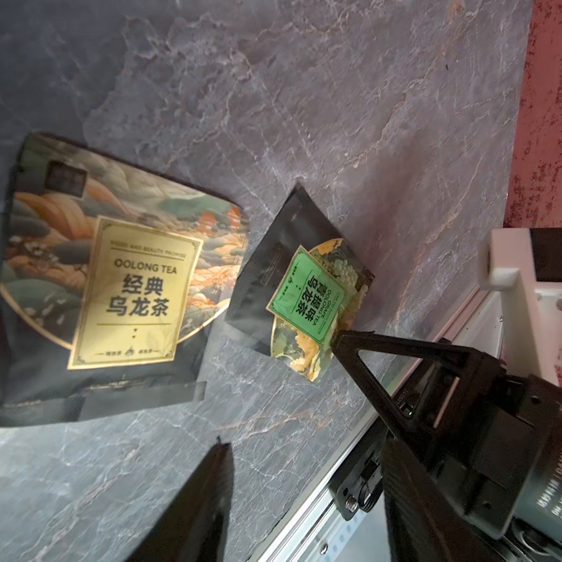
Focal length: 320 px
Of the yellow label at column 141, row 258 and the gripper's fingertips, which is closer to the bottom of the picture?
The gripper's fingertips are nearer the bottom of the picture than the yellow label at column 141, row 258.

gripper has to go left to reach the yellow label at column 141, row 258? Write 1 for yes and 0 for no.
1

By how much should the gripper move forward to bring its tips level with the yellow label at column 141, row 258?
Around 45 mm forward.

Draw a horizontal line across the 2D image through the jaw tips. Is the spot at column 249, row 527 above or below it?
The spot at column 249, row 527 appears below the jaw tips in the 2D image.

